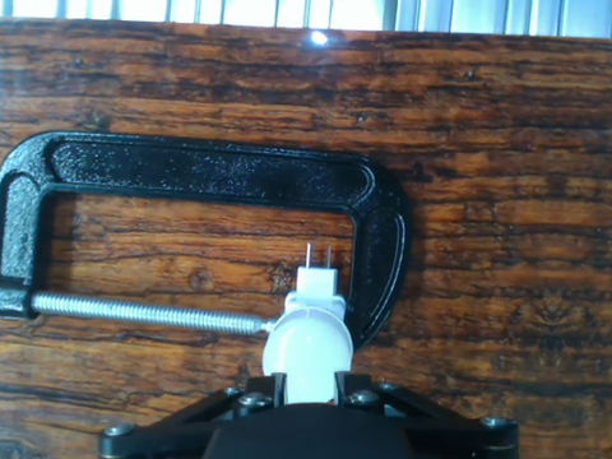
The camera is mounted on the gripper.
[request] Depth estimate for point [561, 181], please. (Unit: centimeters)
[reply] Roughly 40.9 cm from the viewpoint.
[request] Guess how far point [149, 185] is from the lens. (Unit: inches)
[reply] 16.1 in or so.
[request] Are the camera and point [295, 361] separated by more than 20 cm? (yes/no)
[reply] Yes.
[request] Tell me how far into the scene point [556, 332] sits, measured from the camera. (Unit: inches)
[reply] Roughly 16.2 in from the viewpoint.
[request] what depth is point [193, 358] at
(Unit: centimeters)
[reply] I'd estimate 42.1 cm.
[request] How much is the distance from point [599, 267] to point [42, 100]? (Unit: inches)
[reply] approx 16.5 in
